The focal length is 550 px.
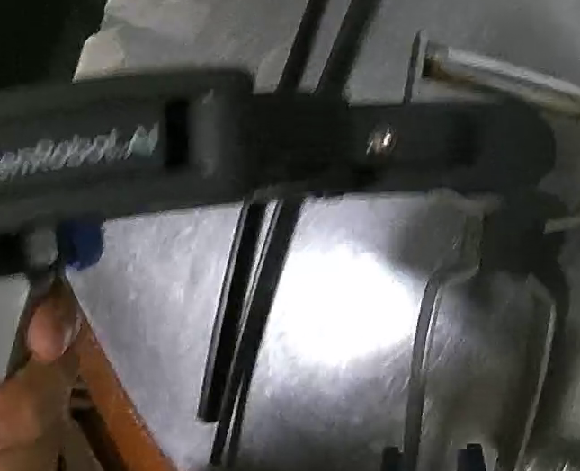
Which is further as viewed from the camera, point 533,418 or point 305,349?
point 305,349

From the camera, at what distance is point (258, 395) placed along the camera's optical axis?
22.8 cm

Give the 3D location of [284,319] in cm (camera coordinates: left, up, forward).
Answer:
(0.2, -3.3, 22.0)

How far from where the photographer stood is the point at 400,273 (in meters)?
0.179

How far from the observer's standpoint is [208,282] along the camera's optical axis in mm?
268

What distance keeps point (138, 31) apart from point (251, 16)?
0.616 feet

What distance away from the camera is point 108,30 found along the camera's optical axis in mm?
509

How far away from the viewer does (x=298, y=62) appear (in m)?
0.243

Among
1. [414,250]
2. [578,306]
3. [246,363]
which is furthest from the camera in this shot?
[246,363]

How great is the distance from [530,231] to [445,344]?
0.143 feet

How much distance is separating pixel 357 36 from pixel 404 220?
0.286 feet

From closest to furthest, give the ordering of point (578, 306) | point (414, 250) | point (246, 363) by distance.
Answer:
point (578, 306)
point (414, 250)
point (246, 363)

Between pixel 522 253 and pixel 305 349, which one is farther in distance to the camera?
pixel 305 349

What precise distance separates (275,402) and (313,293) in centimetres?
4.9

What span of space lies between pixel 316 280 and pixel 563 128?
0.107 m

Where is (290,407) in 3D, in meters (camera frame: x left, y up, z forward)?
(0.001, -0.067, 0.211)

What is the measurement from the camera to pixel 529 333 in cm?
13.9

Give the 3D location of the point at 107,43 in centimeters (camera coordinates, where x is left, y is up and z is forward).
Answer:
(18.4, 18.7, 49.7)

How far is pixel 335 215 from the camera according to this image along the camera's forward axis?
0.207 m

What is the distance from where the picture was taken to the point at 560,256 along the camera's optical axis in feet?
0.447

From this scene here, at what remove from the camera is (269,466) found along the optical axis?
217 millimetres

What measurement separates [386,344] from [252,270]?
0.081 meters
